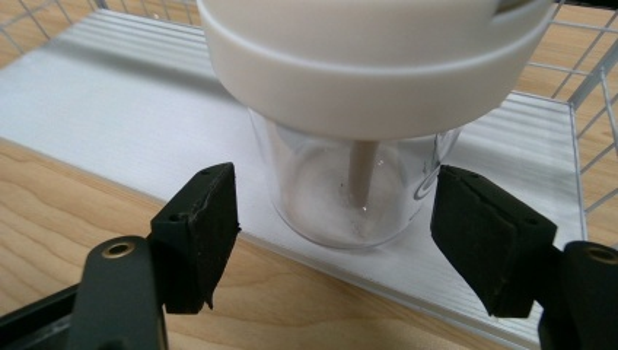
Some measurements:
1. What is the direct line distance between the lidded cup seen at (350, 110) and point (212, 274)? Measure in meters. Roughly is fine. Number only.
0.05
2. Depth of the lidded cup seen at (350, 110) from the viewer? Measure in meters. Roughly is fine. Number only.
0.06
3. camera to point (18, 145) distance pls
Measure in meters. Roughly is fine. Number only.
0.20
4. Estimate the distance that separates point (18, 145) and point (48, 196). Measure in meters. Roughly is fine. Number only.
0.04
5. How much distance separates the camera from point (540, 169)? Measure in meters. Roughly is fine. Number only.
0.16
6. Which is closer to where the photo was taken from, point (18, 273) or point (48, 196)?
point (18, 273)
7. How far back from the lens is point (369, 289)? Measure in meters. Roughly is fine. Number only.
0.14
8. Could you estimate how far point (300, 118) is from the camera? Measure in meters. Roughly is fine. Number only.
0.07
